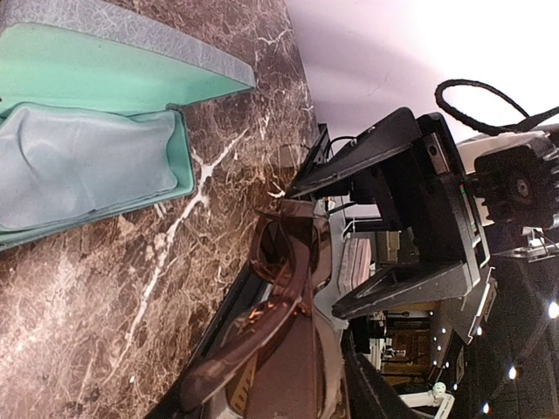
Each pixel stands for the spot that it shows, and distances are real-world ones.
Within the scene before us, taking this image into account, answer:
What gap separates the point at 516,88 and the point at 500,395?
484.9 centimetres

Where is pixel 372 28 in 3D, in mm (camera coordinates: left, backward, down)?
(-215, -535, -389)

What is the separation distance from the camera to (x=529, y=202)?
3.64 inches

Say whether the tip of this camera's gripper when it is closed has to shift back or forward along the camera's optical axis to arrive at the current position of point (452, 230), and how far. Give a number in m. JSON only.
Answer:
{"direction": "forward", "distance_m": 0.057}

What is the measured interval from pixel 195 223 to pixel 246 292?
0.114 metres

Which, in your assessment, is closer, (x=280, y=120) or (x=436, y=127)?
(x=436, y=127)

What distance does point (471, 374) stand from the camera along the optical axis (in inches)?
149.43

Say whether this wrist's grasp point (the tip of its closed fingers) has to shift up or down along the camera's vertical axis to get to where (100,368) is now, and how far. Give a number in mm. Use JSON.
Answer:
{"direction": "down", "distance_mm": 45}

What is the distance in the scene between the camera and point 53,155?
127 millimetres

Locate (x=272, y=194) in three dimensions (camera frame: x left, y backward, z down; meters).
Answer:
(-0.001, -0.398, -0.022)

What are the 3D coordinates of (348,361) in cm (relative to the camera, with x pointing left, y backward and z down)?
(-2.5, -8.5, 4.8)

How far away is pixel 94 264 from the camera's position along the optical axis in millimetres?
158

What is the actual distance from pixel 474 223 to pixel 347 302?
0.091 metres

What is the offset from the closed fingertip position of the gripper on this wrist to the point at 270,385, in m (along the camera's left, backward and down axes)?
(0.003, 0.019, -0.006)

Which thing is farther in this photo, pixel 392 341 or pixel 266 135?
pixel 392 341

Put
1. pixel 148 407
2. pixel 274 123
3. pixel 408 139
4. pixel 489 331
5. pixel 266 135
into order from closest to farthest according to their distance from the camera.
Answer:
pixel 408 139 < pixel 148 407 < pixel 266 135 < pixel 274 123 < pixel 489 331

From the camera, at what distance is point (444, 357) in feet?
12.968

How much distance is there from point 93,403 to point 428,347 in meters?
5.333

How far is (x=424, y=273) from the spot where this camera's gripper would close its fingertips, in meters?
0.109

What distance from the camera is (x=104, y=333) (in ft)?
0.514

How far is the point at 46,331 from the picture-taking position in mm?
121

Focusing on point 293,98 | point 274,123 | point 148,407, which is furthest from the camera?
point 293,98

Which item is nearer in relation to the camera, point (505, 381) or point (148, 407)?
point (148, 407)

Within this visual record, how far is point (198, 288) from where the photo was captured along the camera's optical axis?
249 millimetres

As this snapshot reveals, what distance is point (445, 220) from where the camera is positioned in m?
0.152

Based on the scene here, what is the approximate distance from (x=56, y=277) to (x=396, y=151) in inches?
7.77

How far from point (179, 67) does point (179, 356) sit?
20.9 cm
